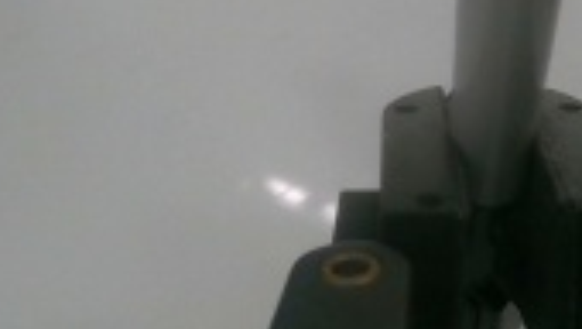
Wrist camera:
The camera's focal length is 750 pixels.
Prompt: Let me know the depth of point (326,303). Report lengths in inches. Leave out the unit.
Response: 2.7

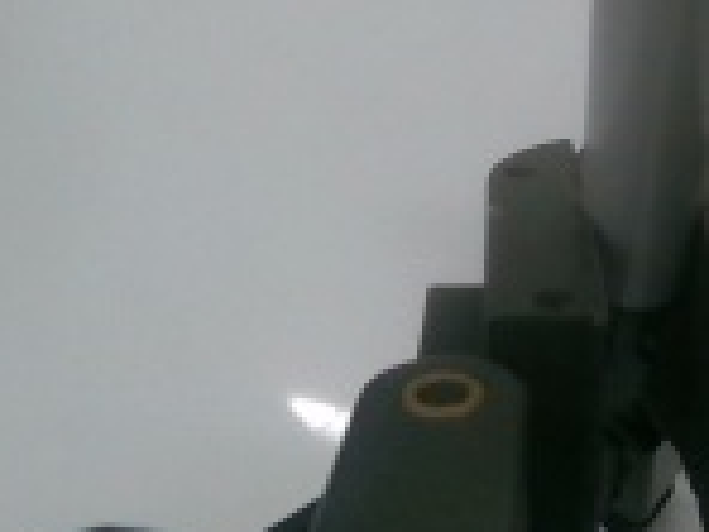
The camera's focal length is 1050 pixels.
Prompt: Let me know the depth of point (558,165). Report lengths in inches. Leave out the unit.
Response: 4.1

